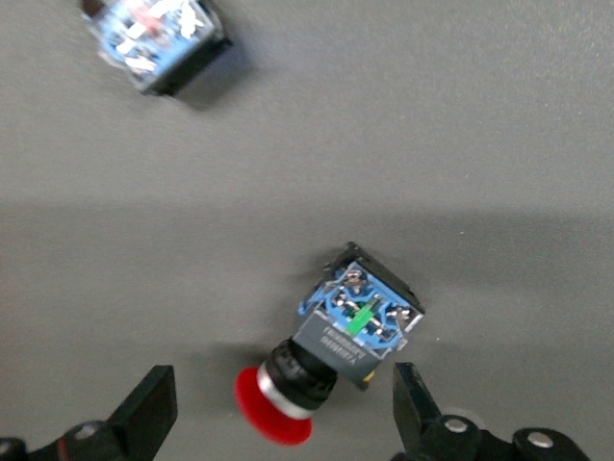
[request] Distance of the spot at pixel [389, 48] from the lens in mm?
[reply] 154 mm
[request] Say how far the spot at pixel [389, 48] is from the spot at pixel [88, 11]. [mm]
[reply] 104 mm
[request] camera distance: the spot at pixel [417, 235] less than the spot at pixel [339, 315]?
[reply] nope
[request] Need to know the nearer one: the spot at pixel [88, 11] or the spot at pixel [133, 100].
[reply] the spot at pixel [88, 11]
